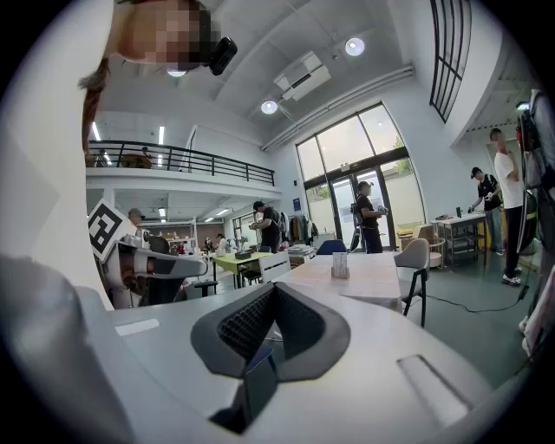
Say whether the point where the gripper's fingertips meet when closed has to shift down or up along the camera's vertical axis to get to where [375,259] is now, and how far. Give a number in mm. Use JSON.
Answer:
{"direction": "down", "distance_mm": 243}

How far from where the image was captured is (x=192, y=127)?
145.37 inches

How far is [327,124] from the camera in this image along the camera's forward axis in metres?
3.834

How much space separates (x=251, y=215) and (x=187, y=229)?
3834 millimetres

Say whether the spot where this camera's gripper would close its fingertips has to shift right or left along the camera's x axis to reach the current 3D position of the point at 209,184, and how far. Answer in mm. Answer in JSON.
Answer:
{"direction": "left", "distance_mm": 1876}

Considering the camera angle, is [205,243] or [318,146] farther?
[205,243]

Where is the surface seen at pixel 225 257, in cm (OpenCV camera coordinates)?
(-90.7, 64.8, 212.4)

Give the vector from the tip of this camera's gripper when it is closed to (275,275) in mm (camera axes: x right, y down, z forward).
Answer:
(-15, 482, 1093)

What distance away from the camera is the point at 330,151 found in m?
4.082

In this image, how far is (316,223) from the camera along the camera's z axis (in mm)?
4601

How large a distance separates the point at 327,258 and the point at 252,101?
18.495 ft

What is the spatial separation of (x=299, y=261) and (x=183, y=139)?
20.276ft

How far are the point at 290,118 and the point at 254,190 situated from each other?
9.933 feet

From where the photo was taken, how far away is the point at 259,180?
193.26 inches

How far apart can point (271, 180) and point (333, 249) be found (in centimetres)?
432.9

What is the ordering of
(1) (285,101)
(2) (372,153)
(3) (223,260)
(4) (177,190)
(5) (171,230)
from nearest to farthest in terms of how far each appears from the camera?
1. (3) (223,260)
2. (4) (177,190)
3. (2) (372,153)
4. (1) (285,101)
5. (5) (171,230)

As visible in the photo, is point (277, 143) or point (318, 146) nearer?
point (318, 146)

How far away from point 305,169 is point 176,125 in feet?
16.823

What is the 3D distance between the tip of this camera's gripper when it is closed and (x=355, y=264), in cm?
95.8

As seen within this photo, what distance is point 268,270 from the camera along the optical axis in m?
1.161

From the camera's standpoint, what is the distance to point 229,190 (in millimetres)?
3747

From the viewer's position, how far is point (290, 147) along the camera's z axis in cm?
485.0

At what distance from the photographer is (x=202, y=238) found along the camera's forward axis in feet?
22.867

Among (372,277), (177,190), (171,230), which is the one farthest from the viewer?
(171,230)

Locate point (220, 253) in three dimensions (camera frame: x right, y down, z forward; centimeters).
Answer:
(-104.6, 62.7, 225.7)

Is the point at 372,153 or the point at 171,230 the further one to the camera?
the point at 171,230

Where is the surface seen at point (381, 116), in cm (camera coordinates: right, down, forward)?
(317.2, -316.0, 274.2)
